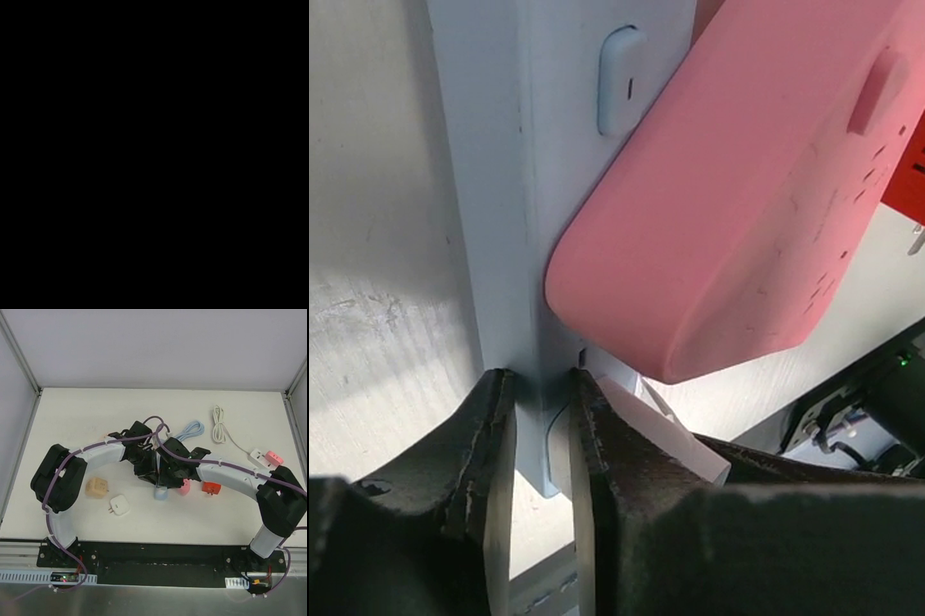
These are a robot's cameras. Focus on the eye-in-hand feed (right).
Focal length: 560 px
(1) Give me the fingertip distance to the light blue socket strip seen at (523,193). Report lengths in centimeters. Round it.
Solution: 6 centimeters
